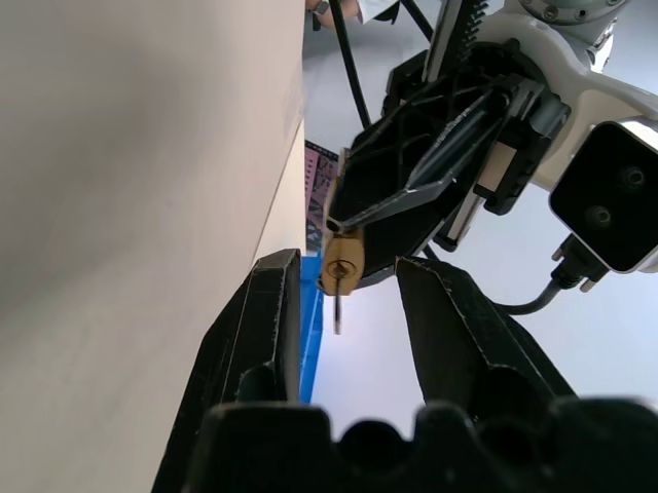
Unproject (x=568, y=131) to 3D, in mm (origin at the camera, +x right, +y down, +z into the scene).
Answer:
(85, -40, 140)

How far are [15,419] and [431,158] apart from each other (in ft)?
0.547

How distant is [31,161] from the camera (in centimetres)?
12.5

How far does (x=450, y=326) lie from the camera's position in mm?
73

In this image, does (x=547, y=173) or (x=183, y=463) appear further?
(x=547, y=173)

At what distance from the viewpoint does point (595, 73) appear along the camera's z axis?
140 millimetres

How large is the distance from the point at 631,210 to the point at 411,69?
0.087 meters

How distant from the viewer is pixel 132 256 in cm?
19.7

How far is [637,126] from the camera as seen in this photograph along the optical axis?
123 millimetres

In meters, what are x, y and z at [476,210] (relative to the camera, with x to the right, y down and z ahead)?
(0.057, -0.014, 0.151)

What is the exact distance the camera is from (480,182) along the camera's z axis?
0.135m

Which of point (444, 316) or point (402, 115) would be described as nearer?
point (444, 316)

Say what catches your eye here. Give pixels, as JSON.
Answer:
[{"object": "thin key", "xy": [336, 311]}]

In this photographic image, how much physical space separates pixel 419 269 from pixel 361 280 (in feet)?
0.089

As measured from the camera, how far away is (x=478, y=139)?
0.114 m

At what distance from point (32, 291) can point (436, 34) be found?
16.1 centimetres

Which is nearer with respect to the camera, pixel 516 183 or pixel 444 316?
pixel 444 316

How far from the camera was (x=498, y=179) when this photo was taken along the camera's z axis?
0.430 ft
